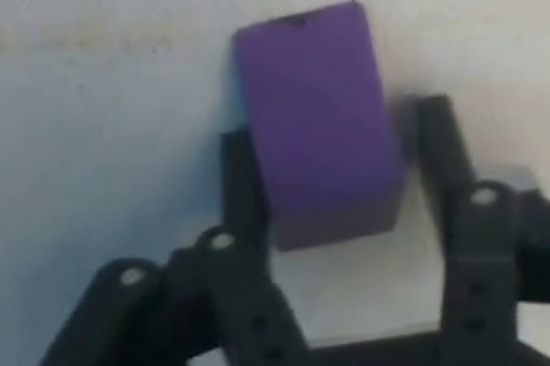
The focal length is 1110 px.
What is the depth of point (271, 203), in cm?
23.5
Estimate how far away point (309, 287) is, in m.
0.277
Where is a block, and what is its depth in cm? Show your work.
Pixel: (309, 92)
Edges: (252, 144), (388, 110)
Span in pixels = sqrt((388 - 252)^2 + (144 - 110)^2) = 140 px
True span ≈ 2.8 cm
Distance from the camera = focal length * true span / span in pixels = 1110 * 2.8 / 140 = 22.2 cm
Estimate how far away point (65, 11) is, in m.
0.234
